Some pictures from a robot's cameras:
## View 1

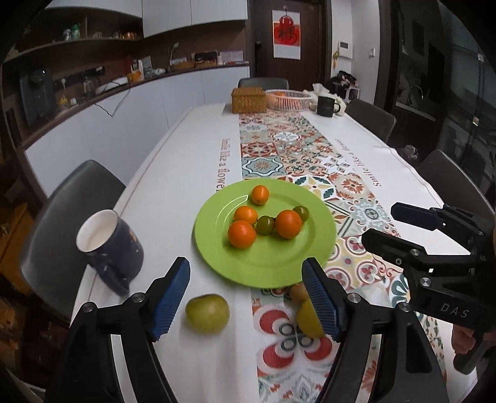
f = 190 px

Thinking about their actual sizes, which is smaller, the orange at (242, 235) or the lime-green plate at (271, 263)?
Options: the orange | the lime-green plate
the orange
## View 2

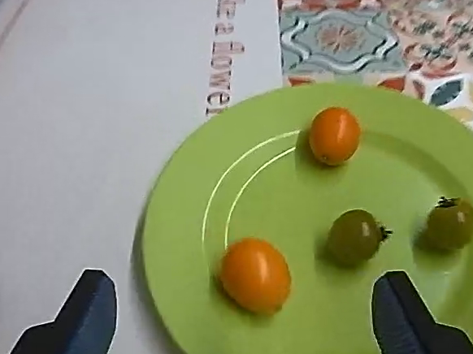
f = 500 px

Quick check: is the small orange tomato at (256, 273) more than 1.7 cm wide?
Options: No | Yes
Yes
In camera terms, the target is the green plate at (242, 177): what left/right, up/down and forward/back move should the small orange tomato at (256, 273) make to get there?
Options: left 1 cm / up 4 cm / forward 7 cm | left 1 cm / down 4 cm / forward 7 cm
left 1 cm / up 4 cm / forward 7 cm
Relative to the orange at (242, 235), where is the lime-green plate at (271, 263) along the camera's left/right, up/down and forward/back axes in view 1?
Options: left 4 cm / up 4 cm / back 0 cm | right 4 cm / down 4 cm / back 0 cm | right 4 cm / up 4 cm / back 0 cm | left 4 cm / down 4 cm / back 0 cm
right 4 cm / down 4 cm / back 0 cm
